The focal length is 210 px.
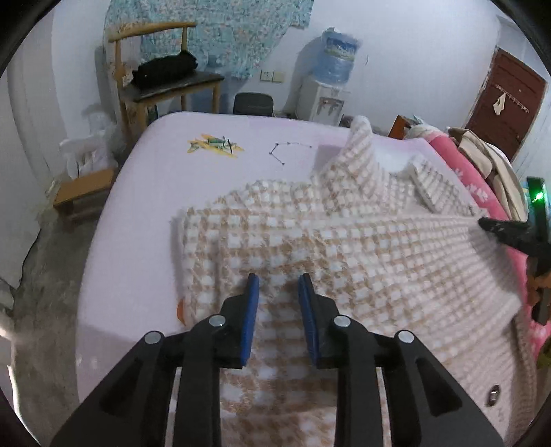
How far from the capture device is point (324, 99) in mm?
1200

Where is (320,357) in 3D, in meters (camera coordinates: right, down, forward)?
(0.017, 0.046, 0.065)

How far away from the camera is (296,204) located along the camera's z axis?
0.181 m

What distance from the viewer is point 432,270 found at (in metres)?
0.149

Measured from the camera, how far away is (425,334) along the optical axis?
11.3 cm

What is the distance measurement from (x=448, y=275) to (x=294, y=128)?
280 mm

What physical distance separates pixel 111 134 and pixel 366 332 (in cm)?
126.7

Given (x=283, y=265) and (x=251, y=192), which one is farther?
(x=251, y=192)

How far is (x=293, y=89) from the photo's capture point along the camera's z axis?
1304mm

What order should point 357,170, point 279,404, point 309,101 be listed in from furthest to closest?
1. point 309,101
2. point 357,170
3. point 279,404

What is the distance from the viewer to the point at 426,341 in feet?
0.360

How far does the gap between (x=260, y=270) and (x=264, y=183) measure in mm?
89

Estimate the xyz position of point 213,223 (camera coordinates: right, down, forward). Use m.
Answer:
(-0.042, -0.005, 0.143)

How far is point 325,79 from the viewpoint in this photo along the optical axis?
1107 mm

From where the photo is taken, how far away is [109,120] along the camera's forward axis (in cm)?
83.2

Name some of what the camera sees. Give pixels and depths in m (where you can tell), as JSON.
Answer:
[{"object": "wooden chair", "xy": [194, 80], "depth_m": 0.649}, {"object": "yellow-green printed motif", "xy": [214, 144], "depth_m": 0.227}, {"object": "low wooden stool", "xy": [82, 192]}, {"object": "tan-and-white checked knit coat", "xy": [344, 240], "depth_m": 0.148}, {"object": "pale lilac bed", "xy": [154, 213], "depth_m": 0.158}, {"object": "water dispenser", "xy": [327, 89]}]

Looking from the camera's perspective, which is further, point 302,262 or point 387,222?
point 387,222

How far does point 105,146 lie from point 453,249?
1244mm
